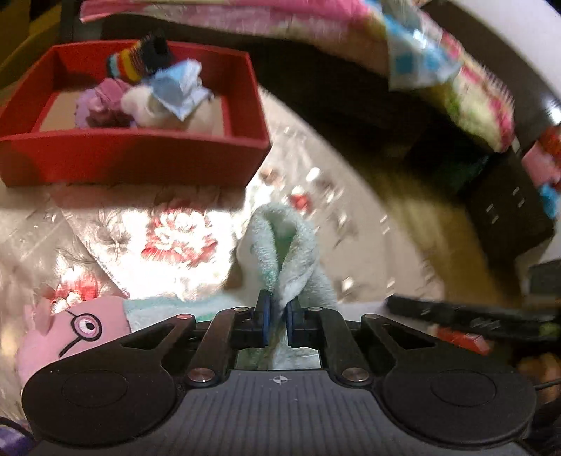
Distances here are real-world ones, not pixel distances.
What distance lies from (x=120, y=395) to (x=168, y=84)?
0.694 ft

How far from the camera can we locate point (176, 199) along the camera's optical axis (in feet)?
0.778

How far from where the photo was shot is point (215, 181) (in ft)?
0.841

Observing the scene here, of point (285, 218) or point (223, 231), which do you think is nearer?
point (285, 218)

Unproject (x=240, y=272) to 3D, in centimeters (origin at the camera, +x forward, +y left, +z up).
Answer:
(23.3, 3.6, -3.2)

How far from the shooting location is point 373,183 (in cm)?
87.3

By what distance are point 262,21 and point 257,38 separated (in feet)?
0.121

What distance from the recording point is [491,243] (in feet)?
3.528

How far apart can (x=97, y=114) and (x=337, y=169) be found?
316 millimetres

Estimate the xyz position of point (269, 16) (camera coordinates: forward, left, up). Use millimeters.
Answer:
(351, 19, 400)

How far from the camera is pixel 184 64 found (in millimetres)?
186

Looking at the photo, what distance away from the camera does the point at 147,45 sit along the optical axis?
0.199 m

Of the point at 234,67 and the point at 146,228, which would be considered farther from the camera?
the point at 234,67

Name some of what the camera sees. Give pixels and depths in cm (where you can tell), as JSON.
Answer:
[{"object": "pale green terry towel", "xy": [286, 242], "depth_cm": 16.1}, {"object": "red cardboard box", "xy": [133, 158], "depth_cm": 19.4}, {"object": "pink plush pig", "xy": [70, 337]}]

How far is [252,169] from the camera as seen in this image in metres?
0.253

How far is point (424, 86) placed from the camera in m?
0.556

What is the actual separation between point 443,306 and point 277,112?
13.26 inches

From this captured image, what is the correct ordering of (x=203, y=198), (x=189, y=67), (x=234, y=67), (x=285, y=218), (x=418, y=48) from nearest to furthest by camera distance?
(x=285, y=218) < (x=189, y=67) < (x=203, y=198) < (x=234, y=67) < (x=418, y=48)
